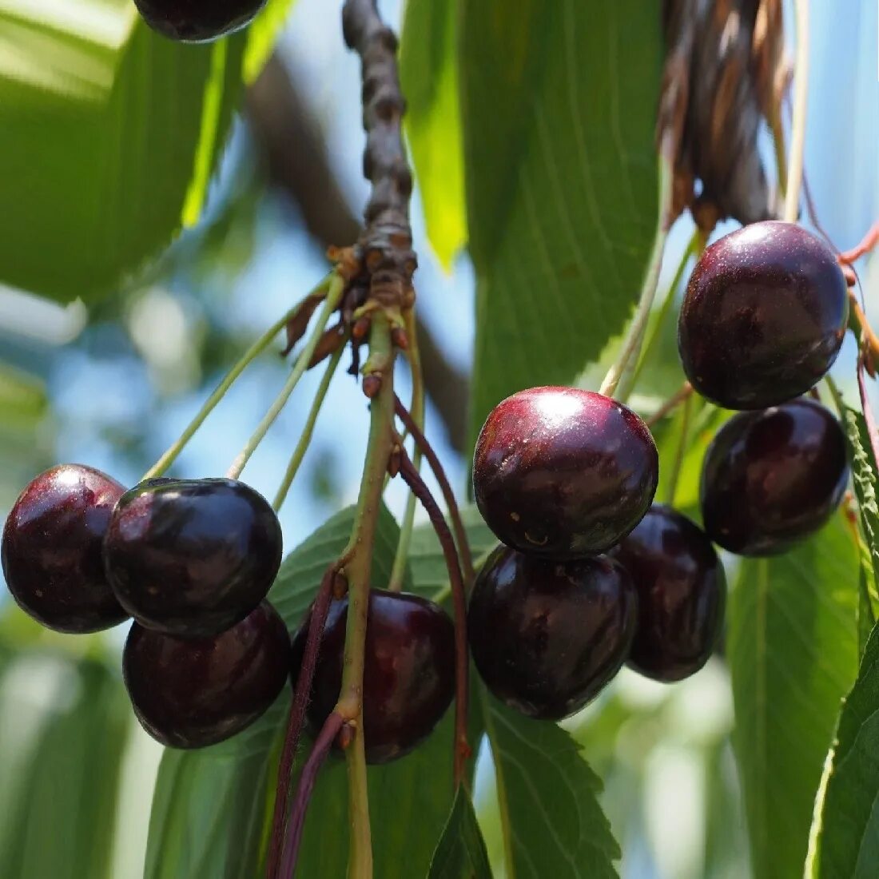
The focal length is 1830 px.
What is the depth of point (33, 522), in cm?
22.0
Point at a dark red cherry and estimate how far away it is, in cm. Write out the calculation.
Position in the image: (762, 316)
Edges: (720, 403), (805, 229)
Size in the image = √((805 - 720)² + (403 - 229)²) = 194 px
Actual size ≈ 2.3 cm
Distance = focal length × actual size / size in the image = 1830 × 2.3 / 194 = 21.7 cm
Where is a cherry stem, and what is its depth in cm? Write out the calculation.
Position in the image: (458, 609)
Edges: (405, 454), (463, 778)
Size in the image = √((463 - 405)² + (778 - 454)²) = 329 px
Actual size ≈ 4.0 cm
Distance = focal length × actual size / size in the image = 1830 × 4.0 / 329 = 22.2 cm
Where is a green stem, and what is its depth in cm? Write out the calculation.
Position in the image: (416, 456)
Edges: (398, 590), (411, 311)
Size in the image = √((411 - 398)² + (590 - 311)²) = 279 px
Actual size ≈ 3.8 cm
Distance = focal length × actual size / size in the image = 1830 × 3.8 / 279 = 24.9 cm
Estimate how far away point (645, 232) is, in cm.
29.9
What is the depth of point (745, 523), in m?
0.249
